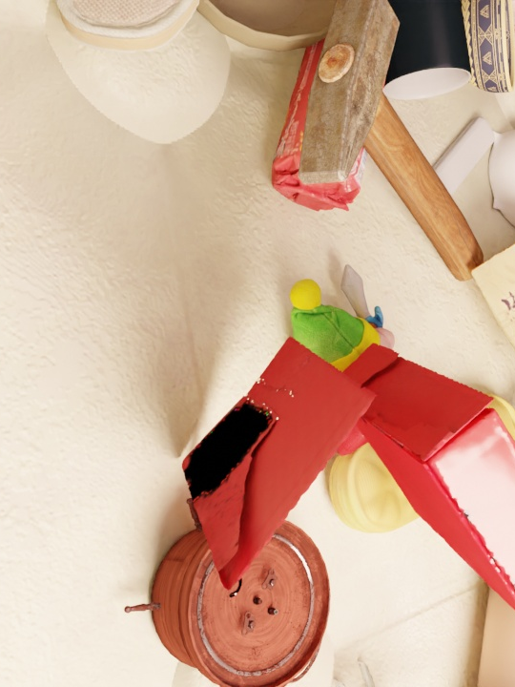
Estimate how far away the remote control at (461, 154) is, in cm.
88.8
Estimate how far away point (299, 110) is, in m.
0.70
